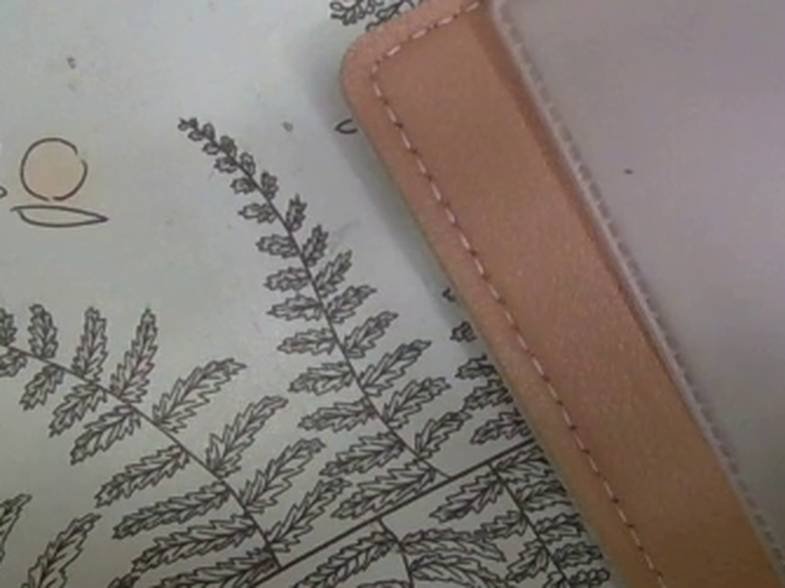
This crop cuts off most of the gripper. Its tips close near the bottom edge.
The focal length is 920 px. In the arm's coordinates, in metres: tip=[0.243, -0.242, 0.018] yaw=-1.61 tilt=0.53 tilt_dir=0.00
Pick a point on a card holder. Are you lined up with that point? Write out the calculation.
Card holder: at (551, 385)
Where the gripper would land: (401, 566)
Offset right in the image ≈ 0.016 m
Offset up in the image ≈ 0.019 m
Image right, in the arm's axes = (cos(yaw), sin(yaw)) = (cos(-1.61), sin(-1.61)) = (-0.039, -0.999)
Image up, in the arm's axes = (-sin(yaw), cos(yaw)) = (0.999, -0.039)
Move = offset right × image right + offset up × image up = 0.016 × (-0.039, -0.999) + 0.019 × (0.999, -0.039) = (0.018, -0.017) m
New position = tip + move = (0.243, -0.242) + (0.018, -0.017) = (0.261, -0.259) m
Distance to move = √(0.018² + (-0.017)²) = 0.025 m
Lined up (within 0.02 m)? 0.025 ≥ 0.02, so no
